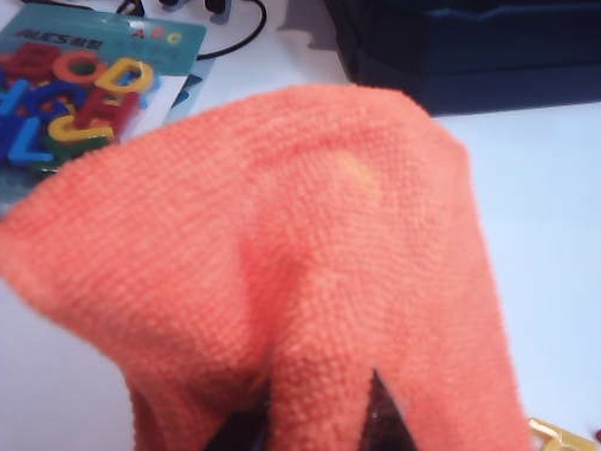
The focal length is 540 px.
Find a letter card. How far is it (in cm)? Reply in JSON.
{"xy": [68, 96], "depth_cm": 31.7}
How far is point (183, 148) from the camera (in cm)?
9.4
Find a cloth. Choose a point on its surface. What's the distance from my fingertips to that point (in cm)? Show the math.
Where the fingertips would meet: at (319, 374), depth ~ 9.6 cm
Cloth: at (279, 272), depth ~ 9.2 cm
Forward = object depth - fingertip depth = 9.2 - 9.6 = -0.4 cm
Right of the fingertips ~ -0.7 cm
Down from the fingertips ~ -1.9 cm
Distance = sqrt(forward**2 + right**2 + down**2) = sqrt((-0.4)**2 + (-0.7)**2 + (-1.9)**2) = 2.1 cm
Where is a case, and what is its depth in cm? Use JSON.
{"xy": [506, 47], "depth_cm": 37.1}
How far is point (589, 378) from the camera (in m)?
0.277
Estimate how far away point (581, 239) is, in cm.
34.1
